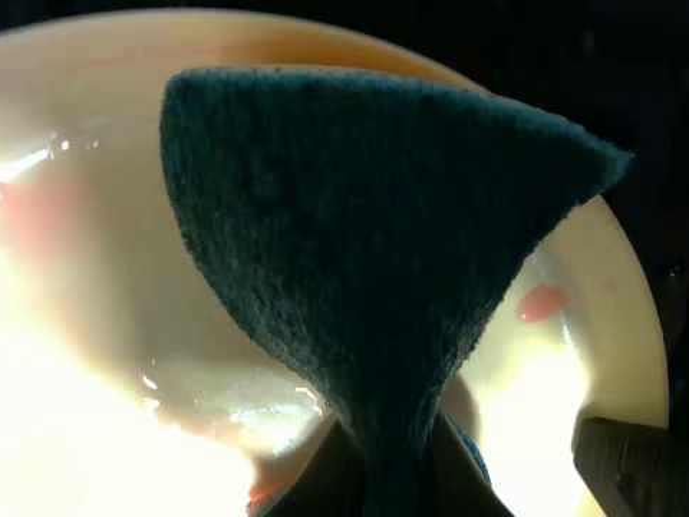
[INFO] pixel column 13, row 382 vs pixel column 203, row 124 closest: pixel column 203, row 124
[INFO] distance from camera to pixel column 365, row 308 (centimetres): 7
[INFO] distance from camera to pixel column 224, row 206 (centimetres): 7
